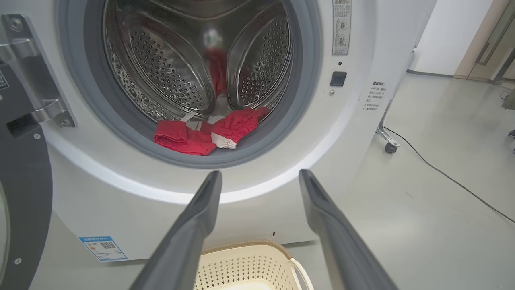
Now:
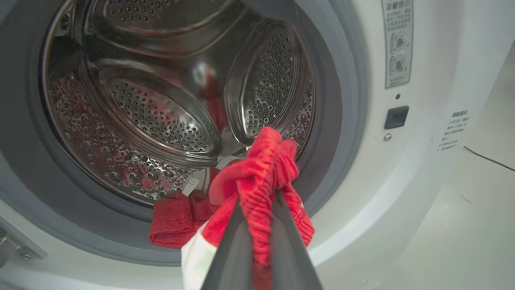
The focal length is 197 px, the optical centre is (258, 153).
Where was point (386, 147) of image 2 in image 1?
[330, 100]
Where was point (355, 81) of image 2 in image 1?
[314, 42]
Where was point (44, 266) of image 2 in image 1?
[70, 136]
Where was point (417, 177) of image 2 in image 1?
[350, 128]
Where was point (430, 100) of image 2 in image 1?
[358, 68]
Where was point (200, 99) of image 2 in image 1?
[205, 61]
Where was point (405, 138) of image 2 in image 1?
[343, 94]
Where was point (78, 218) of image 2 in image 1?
[110, 104]
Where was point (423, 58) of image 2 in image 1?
[355, 39]
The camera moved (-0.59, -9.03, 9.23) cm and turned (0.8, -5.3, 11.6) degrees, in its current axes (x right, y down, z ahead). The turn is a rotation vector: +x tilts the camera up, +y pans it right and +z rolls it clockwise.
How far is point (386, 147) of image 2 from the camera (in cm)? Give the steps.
In image 1: (330, 100)
Lens distortion: small
With the camera's turn undone = (330, 100) rotated by (-0.8, 5.3, -11.6) degrees = (338, 85)
Disparity in y = 85 − 147 = -62 px
Pixels from centre = 85 − 153 = -68 px
Depth = (focal length × move down − pixels from centre × move ahead) ÷ disparity = (197 × (-9.03) − (-68) × 9.23) ÷ (-62) = (-1778.91 − (-627.64)) ÷ (-62) = -1151.27 ÷ (-62) = 18.6 cm
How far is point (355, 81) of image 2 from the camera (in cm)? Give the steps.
In image 1: (314, 42)
Lens distortion: small
With the camera's turn undone = (314, 42) rotated by (-0.8, 5.3, -11.6) degrees = (310, 32)
Disparity in y = 32 − 81 = -49 px
Pixels from centre = 32 − 153 = -121 px
Depth = (focal length × move down − pixels from centre × move ahead) ÷ disparity = (197 × (-9.03) − (-121) × 9.23) ÷ (-49) = (-1778.91 − (-1116.83)) ÷ (-49) = -662.08 ÷ (-49) = 13.5 cm
